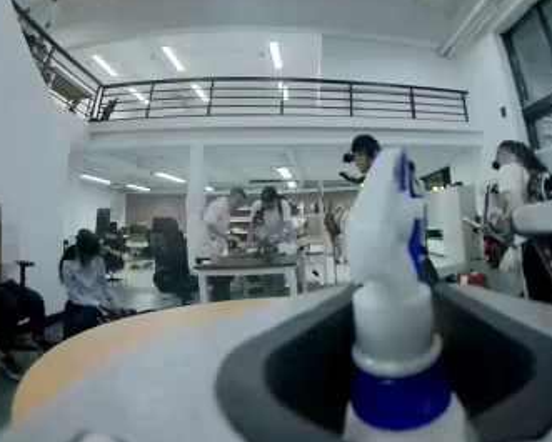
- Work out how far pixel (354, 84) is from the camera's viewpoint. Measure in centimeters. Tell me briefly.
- Pixel (354, 84) lies at roughly 315.9 centimeters from the camera.
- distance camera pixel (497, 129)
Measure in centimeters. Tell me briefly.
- Looking through the camera, pixel (497, 129) is about 219.9 centimeters away.
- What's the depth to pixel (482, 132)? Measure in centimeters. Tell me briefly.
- The estimated depth of pixel (482, 132) from the camera is 251.9 centimeters.
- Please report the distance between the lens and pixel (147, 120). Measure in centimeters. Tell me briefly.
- The camera sees pixel (147, 120) at a depth of 331.0 centimeters.
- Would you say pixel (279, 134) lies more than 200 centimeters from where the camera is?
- yes
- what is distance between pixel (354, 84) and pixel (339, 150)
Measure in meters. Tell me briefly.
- Measured point to point, pixel (354, 84) and pixel (339, 150) are 1.043 meters apart.
